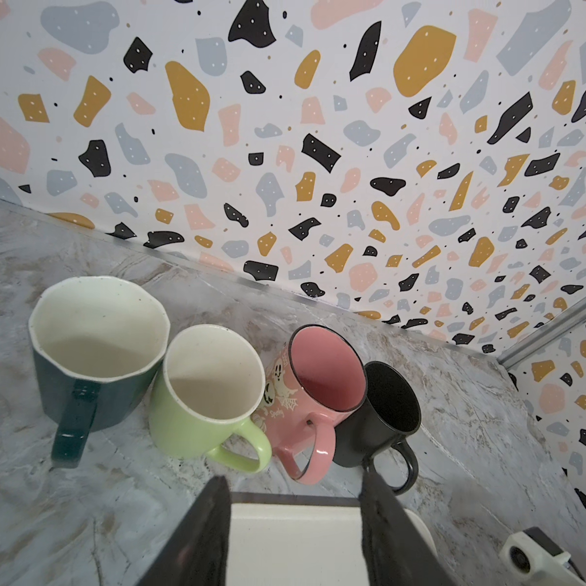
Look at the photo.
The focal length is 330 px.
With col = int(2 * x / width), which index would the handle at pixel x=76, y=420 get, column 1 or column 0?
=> column 0
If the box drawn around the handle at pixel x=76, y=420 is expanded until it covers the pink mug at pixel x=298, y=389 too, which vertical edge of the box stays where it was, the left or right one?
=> left
